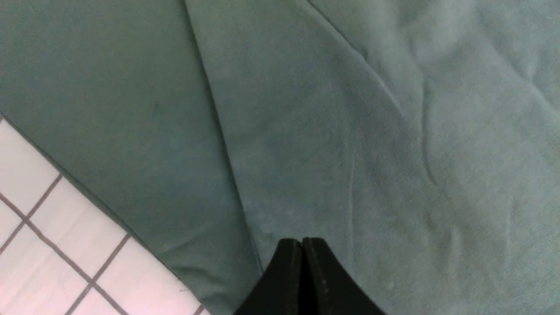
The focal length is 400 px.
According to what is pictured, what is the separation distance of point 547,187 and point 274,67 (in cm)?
12.9

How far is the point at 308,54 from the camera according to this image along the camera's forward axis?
0.187m

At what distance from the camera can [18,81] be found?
20.6 centimetres

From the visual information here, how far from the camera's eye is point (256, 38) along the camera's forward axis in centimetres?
19.2

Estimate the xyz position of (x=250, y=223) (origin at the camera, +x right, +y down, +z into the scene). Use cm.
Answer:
(-1.7, 2.6, 17.7)

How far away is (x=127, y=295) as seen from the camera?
0.181 m

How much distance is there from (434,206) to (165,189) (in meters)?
0.121

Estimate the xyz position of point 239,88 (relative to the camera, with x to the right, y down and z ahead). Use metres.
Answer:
(-0.023, -0.037, 0.189)

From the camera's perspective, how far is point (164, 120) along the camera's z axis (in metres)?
0.193

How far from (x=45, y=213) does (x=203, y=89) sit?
3.83 inches

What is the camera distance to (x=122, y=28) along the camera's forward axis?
204mm

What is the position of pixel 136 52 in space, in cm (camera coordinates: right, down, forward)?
(-7.7, -5.6, 20.1)

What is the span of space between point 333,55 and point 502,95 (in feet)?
0.248

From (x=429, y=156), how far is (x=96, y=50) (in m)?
0.171

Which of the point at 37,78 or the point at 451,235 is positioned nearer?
the point at 451,235

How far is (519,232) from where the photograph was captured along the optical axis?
162mm

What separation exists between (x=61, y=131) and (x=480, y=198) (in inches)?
7.78

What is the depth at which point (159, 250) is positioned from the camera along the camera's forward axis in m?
0.182

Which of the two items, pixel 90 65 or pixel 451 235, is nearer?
pixel 451 235

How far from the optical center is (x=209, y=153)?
0.615 ft
